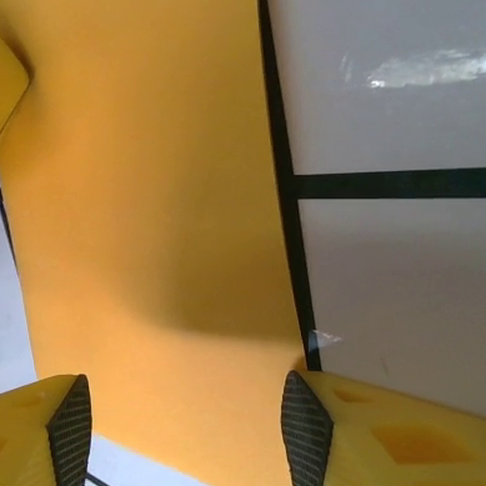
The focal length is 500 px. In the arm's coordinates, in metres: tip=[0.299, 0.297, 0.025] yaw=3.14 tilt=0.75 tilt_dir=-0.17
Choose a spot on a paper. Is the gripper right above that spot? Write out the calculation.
Paper: at (141, 159)
Where the gripper would land: (231, 364)
Offset right in the image ≈ -0.023 m
Offset up in the image ≈ 0.041 m
Image right, in the arm's axes = (cos(yaw), sin(yaw)) = (cos(3.14), sin(3.14)) = (-1.000, 0.002)
Image up, in the arm's axes = (-sin(yaw), cos(yaw)) = (-0.002, -1.000)
Move = offset right × image right + offset up × image up = -0.023 × (-1.000, 0.002) + 0.041 × (-0.002, -1.000) = (0.023, -0.041) m
Goal = tip + move = (0.299, 0.297) + (0.023, -0.041) = (0.322, 0.256) m
Distance to move = √(0.023² + (-0.041)²) = 0.047 m
Lined up (within 0.02 m)? 0.047 ≥ 0.02, so no
